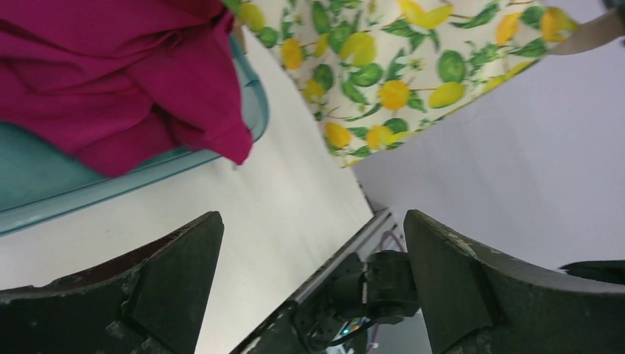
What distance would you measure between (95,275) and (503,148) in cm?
66.5

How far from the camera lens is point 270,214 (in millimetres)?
464

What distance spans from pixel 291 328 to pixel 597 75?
1.986 ft

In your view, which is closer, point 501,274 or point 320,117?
point 501,274

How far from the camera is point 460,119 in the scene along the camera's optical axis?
624 mm

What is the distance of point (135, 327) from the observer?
3.03 inches

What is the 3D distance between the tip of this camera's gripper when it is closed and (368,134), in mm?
115

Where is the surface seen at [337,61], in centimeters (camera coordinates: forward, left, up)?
(21.8, -1.4, 8.0)

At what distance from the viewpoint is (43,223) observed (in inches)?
10.40

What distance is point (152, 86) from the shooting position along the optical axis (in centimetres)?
31.6

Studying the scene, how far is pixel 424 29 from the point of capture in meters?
0.194

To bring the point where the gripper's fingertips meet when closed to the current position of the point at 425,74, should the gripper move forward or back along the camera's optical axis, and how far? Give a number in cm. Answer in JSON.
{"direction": "forward", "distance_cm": 5.9}

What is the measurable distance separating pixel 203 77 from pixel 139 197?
0.464 ft

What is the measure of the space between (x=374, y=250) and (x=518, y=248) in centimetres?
28.8

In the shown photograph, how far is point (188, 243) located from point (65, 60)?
250mm

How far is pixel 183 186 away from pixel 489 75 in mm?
327

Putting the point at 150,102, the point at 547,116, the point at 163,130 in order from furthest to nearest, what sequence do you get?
the point at 547,116, the point at 163,130, the point at 150,102

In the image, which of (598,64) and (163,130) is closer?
(163,130)

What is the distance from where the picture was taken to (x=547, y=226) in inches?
23.42

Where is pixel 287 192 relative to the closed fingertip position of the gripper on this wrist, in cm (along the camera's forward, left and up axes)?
(35.7, 4.7, -0.5)

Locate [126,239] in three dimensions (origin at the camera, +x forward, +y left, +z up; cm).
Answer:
(30.9, 18.7, -6.0)

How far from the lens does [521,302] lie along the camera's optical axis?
0.065m

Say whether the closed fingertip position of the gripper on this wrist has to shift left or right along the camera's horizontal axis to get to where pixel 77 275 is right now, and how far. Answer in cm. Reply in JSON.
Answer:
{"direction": "left", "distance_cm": 5.7}

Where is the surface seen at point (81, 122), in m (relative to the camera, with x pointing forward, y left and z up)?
(0.273, 0.204, 0.049)

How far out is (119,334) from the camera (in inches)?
2.79

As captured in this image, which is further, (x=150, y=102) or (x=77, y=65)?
(x=150, y=102)

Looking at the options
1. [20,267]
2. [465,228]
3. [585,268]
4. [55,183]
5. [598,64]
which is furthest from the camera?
[465,228]
